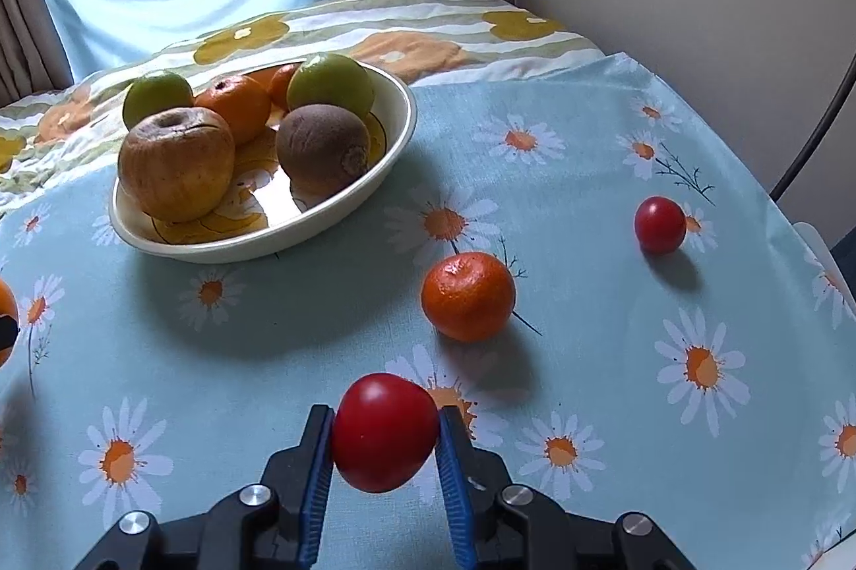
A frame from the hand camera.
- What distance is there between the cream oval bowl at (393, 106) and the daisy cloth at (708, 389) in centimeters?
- 24.1 centimeters
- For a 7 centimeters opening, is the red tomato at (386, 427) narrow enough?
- Yes
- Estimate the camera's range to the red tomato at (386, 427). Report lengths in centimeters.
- 10.8 centimeters
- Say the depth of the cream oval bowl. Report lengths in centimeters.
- 23.1 centimeters
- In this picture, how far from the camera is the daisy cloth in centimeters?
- 14.7 centimeters
